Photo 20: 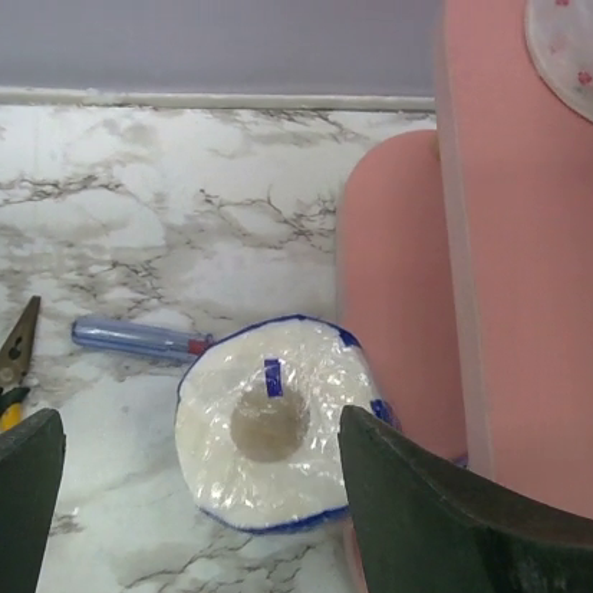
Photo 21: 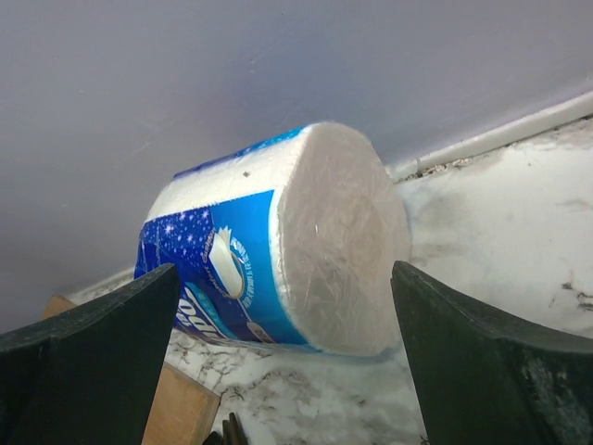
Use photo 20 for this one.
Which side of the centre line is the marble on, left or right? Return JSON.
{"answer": "left"}
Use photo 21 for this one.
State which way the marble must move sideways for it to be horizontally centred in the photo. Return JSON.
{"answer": "left"}
